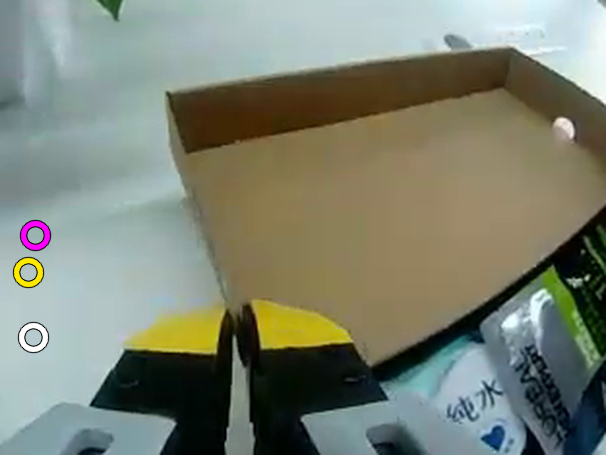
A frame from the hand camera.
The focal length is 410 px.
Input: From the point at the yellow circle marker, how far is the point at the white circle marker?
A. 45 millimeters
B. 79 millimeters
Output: A
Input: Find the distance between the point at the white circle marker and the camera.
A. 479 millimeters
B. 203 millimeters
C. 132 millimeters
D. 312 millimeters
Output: B
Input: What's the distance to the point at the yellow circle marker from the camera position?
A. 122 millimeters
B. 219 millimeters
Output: B
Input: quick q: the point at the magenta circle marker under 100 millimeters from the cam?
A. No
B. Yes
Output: A
